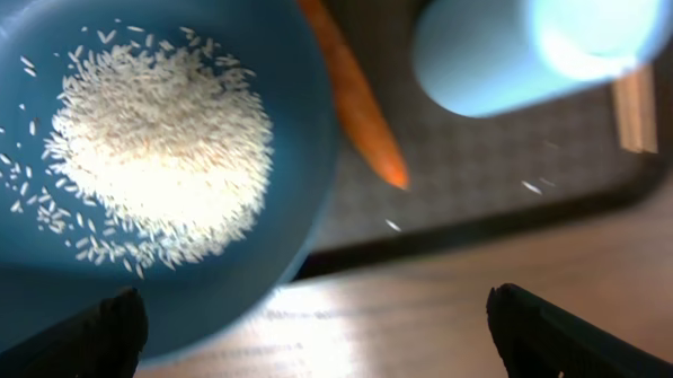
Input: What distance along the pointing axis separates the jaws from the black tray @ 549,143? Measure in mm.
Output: Along the gripper's pointing direction, the black tray @ 549,143 lies ahead of the fingertips by 131 mm.
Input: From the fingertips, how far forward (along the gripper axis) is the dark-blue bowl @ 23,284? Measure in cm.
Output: The remaining forward travel before the fingers are even with the dark-blue bowl @ 23,284 is 6.1 cm.
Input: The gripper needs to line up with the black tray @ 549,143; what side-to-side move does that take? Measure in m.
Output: Centering the tool tip on the black tray @ 549,143 calls for a sideways translation of 0.139 m to the right.
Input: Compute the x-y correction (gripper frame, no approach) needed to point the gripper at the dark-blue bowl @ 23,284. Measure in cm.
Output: The in-plane displacement from the gripper axis to the dark-blue bowl @ 23,284 amounts to 13.8 cm to the left and 5.0 cm down.
